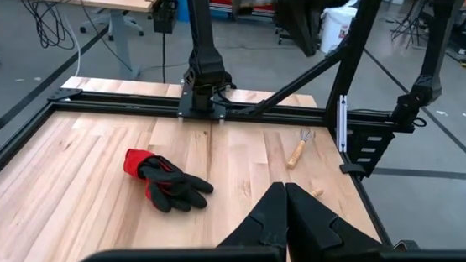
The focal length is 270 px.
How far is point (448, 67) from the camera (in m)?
4.252
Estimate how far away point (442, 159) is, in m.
2.272
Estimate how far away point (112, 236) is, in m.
0.445
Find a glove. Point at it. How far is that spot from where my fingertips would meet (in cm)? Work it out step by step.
Where the fingertips would meet: at (286, 197), depth ~ 11.0 cm
Glove: at (167, 181), depth ~ 47.6 cm
Forward = object depth - fingertip depth = 47.6 - 11.0 = 36.6 cm
Right of the fingertips ~ -17.4 cm
Down from the fingertips ~ 3.6 cm
Straight-line distance = sqrt(forward**2 + right**2 + down**2) = sqrt(36.6**2 + (-17.4)**2 + 3.6**2) = 40.7 cm
